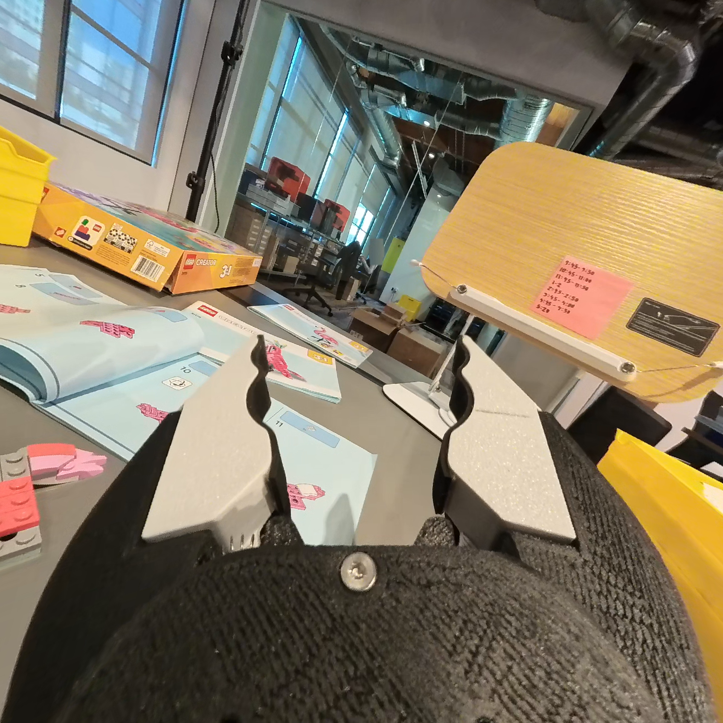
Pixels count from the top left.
[request] ok so the point at (x=527, y=520) and the point at (x=406, y=507), which one is further away from the camera in this shot
Reply in plain English.
[reply] Of the point at (x=527, y=520) and the point at (x=406, y=507), the one farther from the camera is the point at (x=406, y=507).
[request] Work out how far the point at (x=170, y=323) is from the point at (x=406, y=507). Give it in cm. Reply in plain English.
[reply] The point at (x=170, y=323) and the point at (x=406, y=507) are 24.2 cm apart.
[request] Of the point at (x=170, y=323) and the point at (x=459, y=144), which lies nearer to the camera? Reply in plain English.
[reply] Between the point at (x=170, y=323) and the point at (x=459, y=144), the one closer to the camera is the point at (x=170, y=323).
[request] Checking: how far is the point at (x=301, y=199) from my camera right now in cm? Reply in plain English.
[reply] The point at (x=301, y=199) sits 406.1 cm from the camera.
